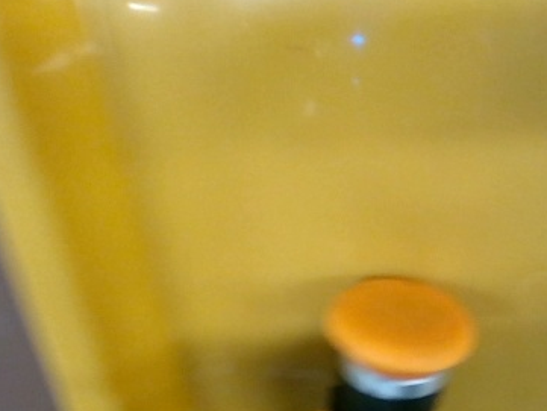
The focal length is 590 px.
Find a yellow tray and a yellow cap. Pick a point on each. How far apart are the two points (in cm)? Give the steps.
Yellow tray: pixel (234, 102), depth ≈ 15.2 cm
Yellow cap: pixel (399, 326), depth ≈ 15.1 cm
Offset in the image plane ≈ 7.2 cm
Depth offset = 15.2 − 15.1 = 0.1 cm
Straight-line distance = √(offset in the image plane² + depth offset²) = √(7.2² + 0.1²) = 7.2 cm
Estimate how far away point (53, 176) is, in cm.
14.1
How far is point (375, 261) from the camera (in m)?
0.168
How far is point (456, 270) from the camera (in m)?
0.168
